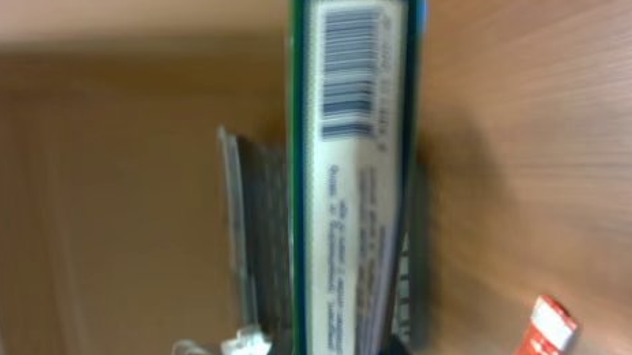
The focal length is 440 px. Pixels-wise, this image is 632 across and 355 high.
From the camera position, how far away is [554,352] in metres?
0.397

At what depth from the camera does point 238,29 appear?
818 millimetres

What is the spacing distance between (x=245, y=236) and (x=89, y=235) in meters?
0.448

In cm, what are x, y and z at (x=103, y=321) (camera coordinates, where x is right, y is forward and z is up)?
(-42.9, 90.9, -29.2)

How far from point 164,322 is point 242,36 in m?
0.605

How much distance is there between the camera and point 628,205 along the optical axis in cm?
31.6

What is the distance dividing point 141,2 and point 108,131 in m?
0.302

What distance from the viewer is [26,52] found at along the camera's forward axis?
81.4cm

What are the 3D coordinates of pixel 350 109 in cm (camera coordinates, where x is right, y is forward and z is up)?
(0.6, 7.3, 1.1)

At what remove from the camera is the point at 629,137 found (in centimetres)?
31.2

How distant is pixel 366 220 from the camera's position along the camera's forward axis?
0.076 meters

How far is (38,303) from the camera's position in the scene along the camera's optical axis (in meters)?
0.873

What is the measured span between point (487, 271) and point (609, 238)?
6.80 inches

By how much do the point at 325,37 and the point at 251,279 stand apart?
1.871 ft

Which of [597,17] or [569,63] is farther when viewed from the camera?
[569,63]

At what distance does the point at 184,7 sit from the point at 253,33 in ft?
0.584

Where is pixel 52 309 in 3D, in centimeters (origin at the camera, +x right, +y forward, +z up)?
(-51.2, 88.1, -25.8)

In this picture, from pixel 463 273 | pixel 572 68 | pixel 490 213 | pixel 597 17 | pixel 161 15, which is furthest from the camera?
pixel 161 15

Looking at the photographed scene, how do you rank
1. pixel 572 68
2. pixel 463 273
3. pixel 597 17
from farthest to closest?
1. pixel 463 273
2. pixel 572 68
3. pixel 597 17

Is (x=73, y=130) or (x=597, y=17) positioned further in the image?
(x=73, y=130)

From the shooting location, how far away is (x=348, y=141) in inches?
2.90

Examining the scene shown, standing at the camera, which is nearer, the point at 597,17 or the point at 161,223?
the point at 597,17

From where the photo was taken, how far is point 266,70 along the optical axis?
919 mm
